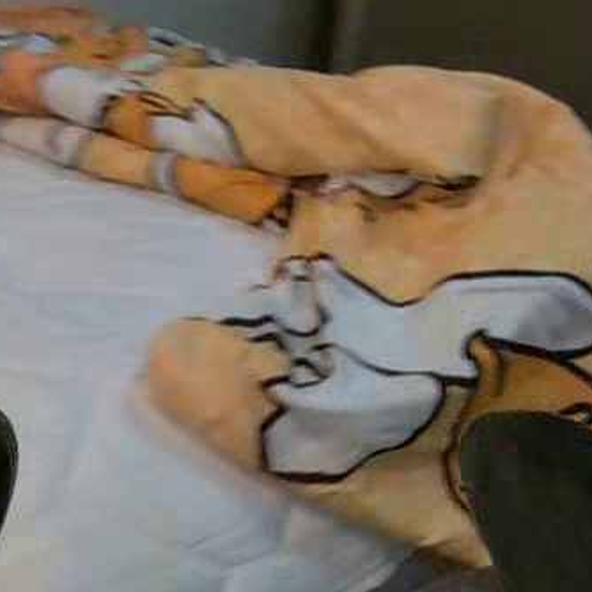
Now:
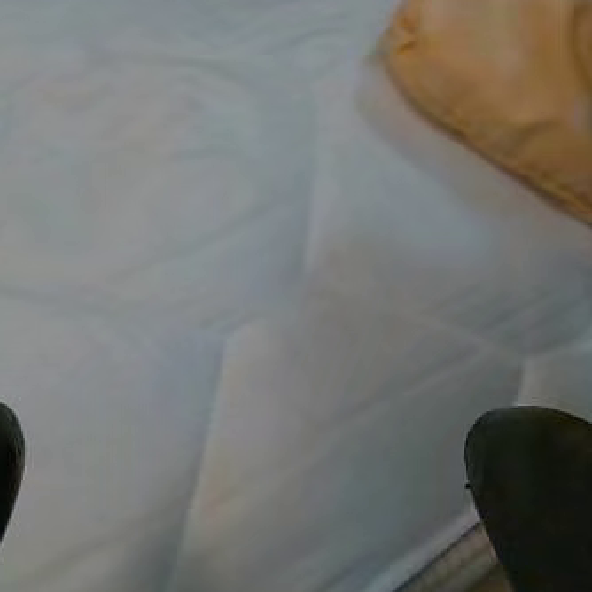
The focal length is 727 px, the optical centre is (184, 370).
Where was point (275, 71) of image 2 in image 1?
[73, 383]
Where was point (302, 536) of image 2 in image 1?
out of view
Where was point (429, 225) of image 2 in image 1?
[153, 479]
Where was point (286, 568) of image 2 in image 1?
out of view
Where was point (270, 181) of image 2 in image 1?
[50, 448]
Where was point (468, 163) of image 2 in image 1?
[186, 441]
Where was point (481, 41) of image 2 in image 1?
[181, 367]
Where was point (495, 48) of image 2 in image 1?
[188, 371]
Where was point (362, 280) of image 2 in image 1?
[99, 512]
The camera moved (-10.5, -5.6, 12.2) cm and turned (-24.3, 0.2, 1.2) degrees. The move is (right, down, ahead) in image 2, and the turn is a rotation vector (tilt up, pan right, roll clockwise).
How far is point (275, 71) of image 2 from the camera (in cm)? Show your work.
Match in image 1: (73, 383)
Lens distortion: small
Without the rotation = (73, 383) rotated by (24.3, -0.2, -1.2) degrees = (57, 60)
Shift in x = 57 - 275 = -218 px
Pixels from centre = 57 - 184 = -127 px
Depth = (focal length * move right - pixels from centre * move ahead) / shift = (727 * (-10.5) - (-127) * 12.2) / (-218) = (-7633.5 - (-1549.4)) / (-218) = -6084.1 / (-218) = 27.9 cm
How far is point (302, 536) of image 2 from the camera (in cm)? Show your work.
Match in image 1: out of view, so can't triangulate
Depth by eye: about 22.7 cm
